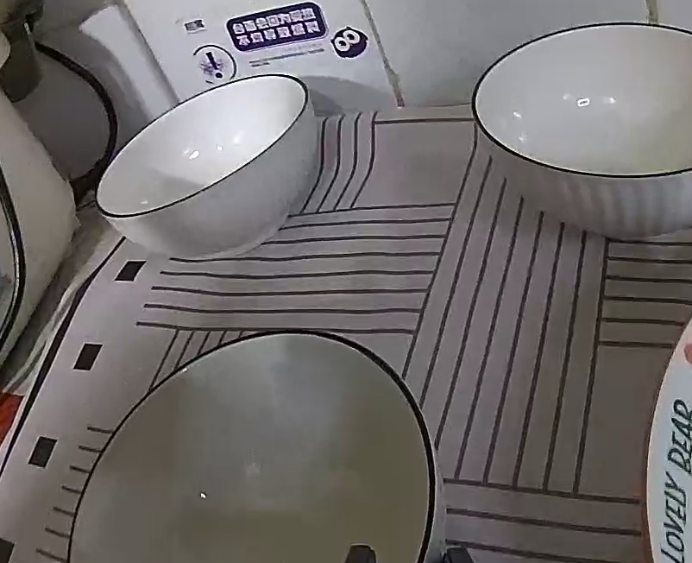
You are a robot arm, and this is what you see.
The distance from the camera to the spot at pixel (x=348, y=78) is thirty-eight centimetres.
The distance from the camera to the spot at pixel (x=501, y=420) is twenty-one centimetres.
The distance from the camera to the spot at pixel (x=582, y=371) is twenty-two centimetres.
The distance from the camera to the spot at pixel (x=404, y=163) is thirty-four centimetres.
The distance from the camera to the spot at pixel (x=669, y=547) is twelve centimetres.
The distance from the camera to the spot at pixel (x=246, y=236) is thirty-one centimetres.
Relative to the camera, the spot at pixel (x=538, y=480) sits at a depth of nineteen centimetres.
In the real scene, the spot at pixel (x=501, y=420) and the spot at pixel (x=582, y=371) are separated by three centimetres, point to point.
